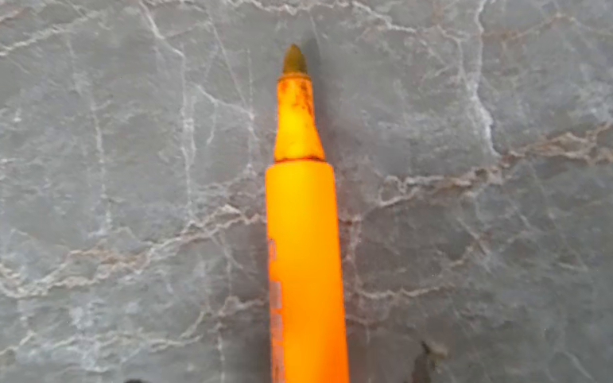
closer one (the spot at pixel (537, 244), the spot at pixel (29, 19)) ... the spot at pixel (537, 244)
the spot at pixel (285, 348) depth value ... 11 cm
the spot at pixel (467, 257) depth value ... 12 cm
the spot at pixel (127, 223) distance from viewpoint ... 13 cm
